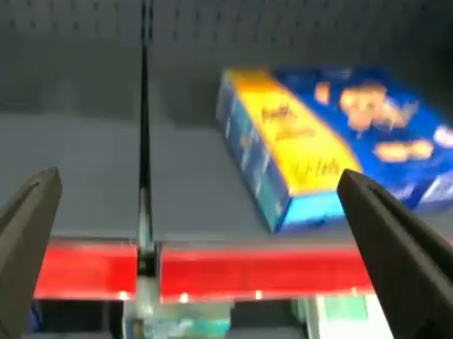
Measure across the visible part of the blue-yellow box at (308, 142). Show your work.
Real span: about 16.4 cm
Edges: (232, 153), (447, 123)
Span in the image = sqrt((447 - 232)^2 + (153 - 123)^2) = 217 px
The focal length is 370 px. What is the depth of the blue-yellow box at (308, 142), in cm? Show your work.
Depth = focal length * real span / span in the image = 370 * 16.4 / 217 = 28.0 cm
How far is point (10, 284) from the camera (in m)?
0.085
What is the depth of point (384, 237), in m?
0.096
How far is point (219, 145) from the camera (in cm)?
32.1
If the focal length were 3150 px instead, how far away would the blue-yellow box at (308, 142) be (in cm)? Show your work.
Depth = focal length * real span / span in the image = 3150 * 16.4 / 217 = 238.1 cm
